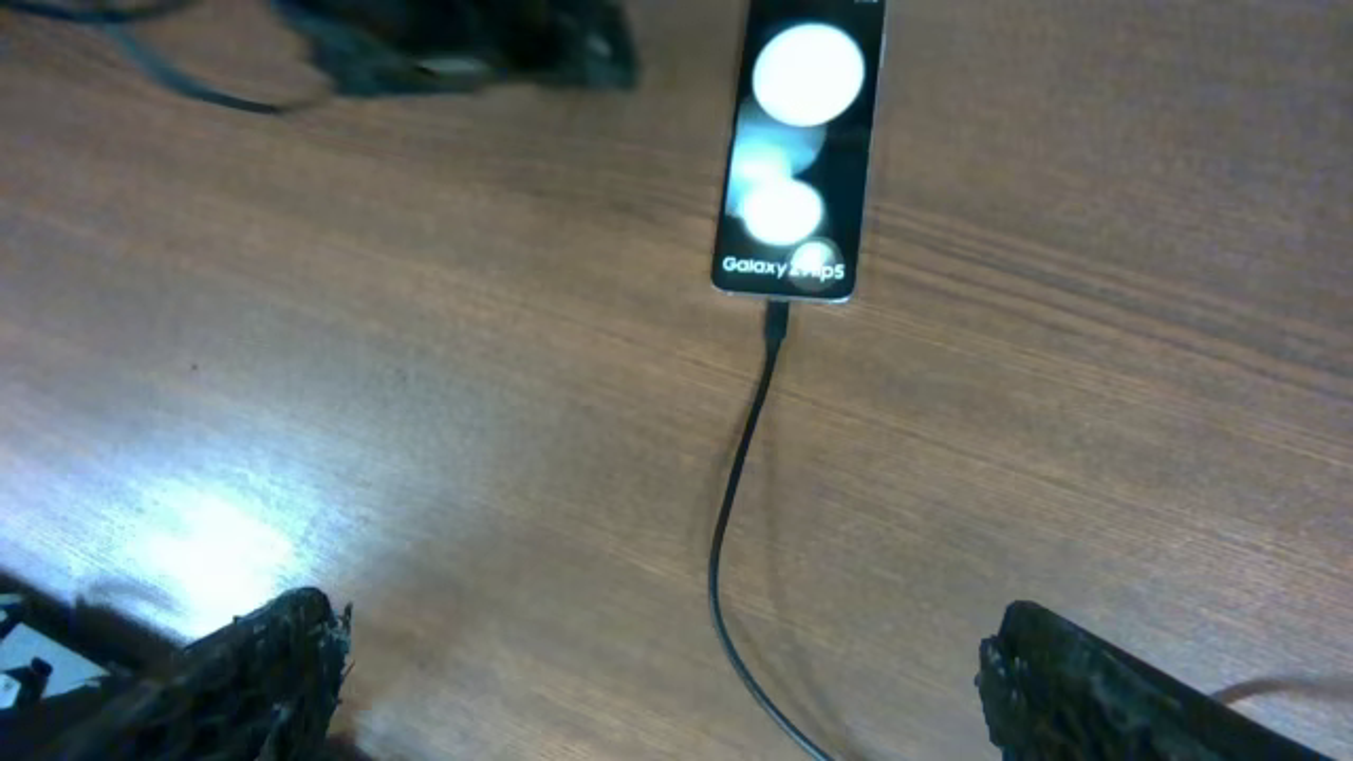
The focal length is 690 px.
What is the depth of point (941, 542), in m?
0.309
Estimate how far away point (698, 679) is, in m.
0.321
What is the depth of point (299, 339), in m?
0.399
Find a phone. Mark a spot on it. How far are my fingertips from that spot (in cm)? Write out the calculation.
Where the fingertips would meet: at (669, 631), depth ≈ 9.5 cm
Phone: at (795, 178), depth ≈ 34.5 cm
Forward = object depth - fingertip depth = 34.5 - 9.5 = 25.0 cm
Right of the fingertips ≈ 6.3 cm
Down from the fingertips ≈ -13.5 cm
Distance = √(forward² + right² + down²) = √(25.0² + 6.3² + (-13.5)²) = 29.1 cm
